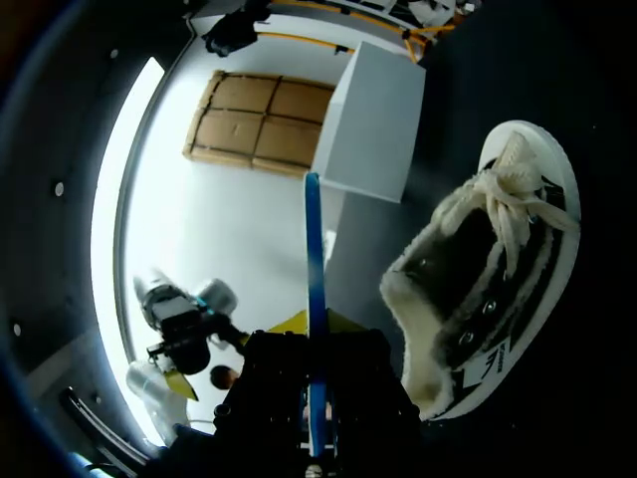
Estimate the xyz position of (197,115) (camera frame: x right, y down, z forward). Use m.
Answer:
(-0.943, -0.947, 1.251)

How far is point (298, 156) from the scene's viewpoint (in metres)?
1.374

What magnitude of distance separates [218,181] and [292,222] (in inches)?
26.02

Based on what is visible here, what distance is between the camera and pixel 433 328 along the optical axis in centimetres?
8.5

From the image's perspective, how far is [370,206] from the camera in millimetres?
479

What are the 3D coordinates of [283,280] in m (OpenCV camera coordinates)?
(-0.274, 0.345, 1.613)

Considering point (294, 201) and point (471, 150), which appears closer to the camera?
point (471, 150)

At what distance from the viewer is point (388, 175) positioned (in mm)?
330

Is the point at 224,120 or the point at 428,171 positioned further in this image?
the point at 224,120

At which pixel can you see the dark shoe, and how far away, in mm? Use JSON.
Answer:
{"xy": [488, 289], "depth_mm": 71}

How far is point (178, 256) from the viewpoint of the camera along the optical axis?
147.1 centimetres

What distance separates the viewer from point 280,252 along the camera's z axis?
1.577 m

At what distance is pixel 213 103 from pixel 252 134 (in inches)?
19.11

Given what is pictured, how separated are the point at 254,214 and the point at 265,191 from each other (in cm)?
18.9

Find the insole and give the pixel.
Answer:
(316, 330)

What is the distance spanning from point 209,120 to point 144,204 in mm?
929

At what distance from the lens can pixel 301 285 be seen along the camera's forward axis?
64.39 inches

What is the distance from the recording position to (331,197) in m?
1.558
